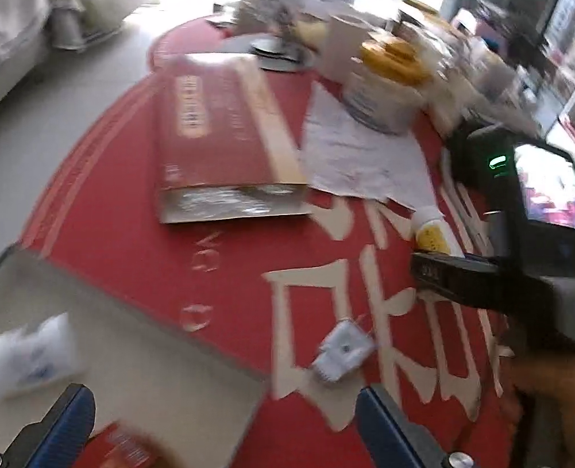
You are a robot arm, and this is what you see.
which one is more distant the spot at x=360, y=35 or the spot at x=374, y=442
spot at x=360, y=35
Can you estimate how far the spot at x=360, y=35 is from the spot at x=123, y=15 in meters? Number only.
1.458
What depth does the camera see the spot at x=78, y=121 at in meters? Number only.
1.014
